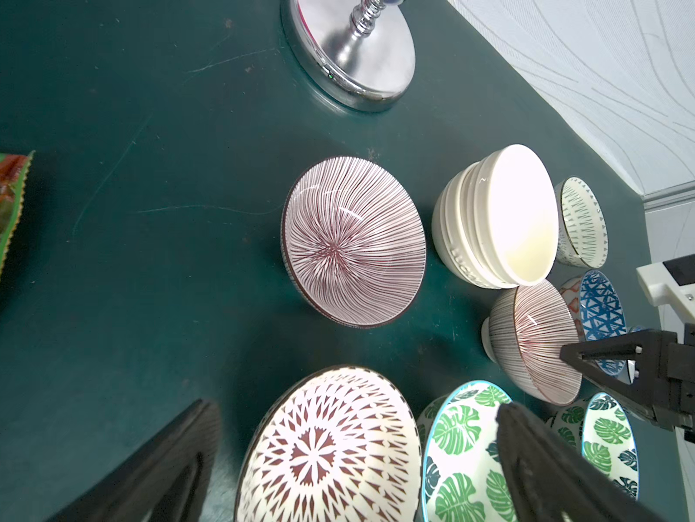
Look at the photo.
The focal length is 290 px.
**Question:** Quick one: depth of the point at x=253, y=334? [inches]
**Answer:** ~8.1 in

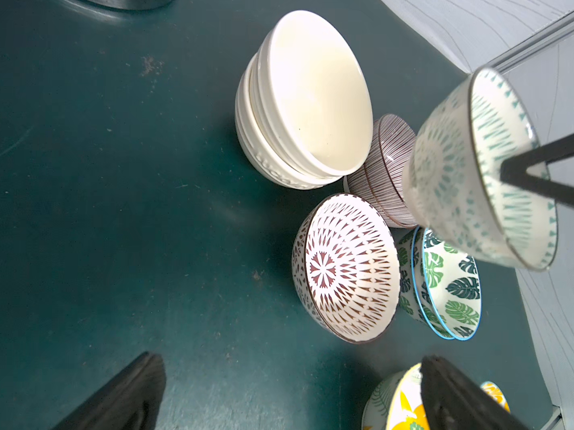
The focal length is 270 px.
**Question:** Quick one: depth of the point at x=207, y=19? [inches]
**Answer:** ~10.1 in

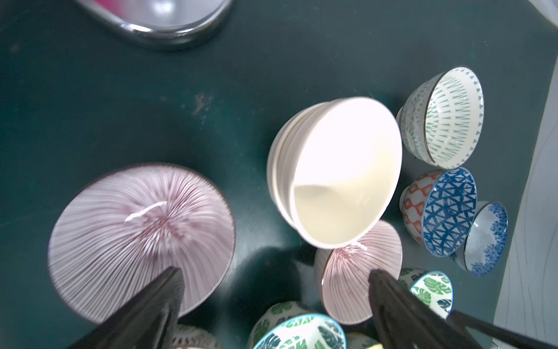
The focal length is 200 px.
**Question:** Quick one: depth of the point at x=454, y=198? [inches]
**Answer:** ~11.5 in

